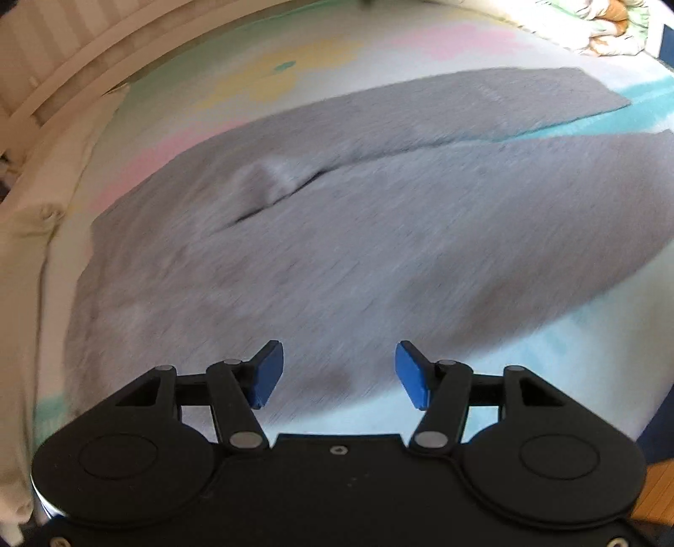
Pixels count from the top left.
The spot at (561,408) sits 6.2 cm from the camera.
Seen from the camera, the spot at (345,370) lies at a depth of 18.3 cm.
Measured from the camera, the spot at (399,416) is 16.5 cm away.
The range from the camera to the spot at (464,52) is 41.3 cm.
